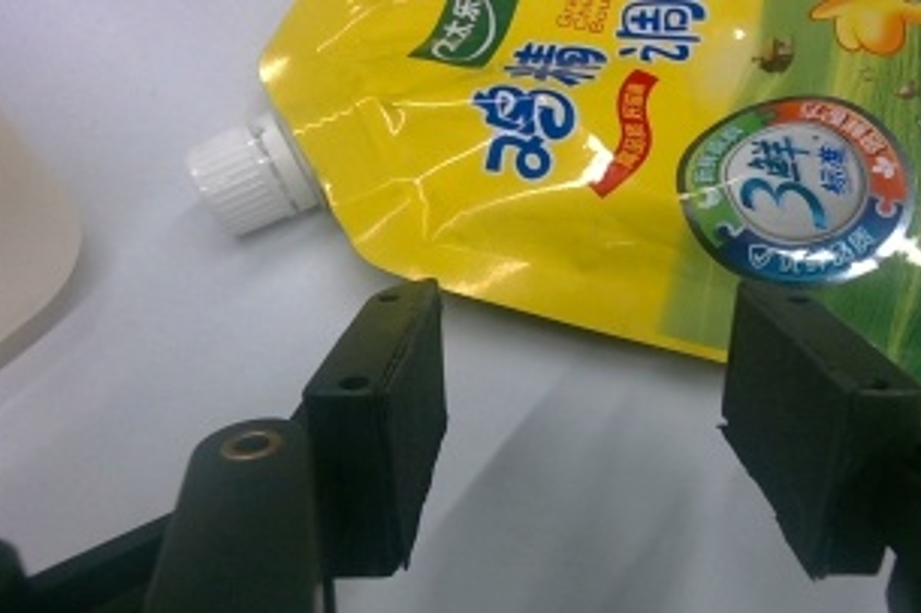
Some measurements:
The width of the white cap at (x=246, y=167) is 0.020 m.
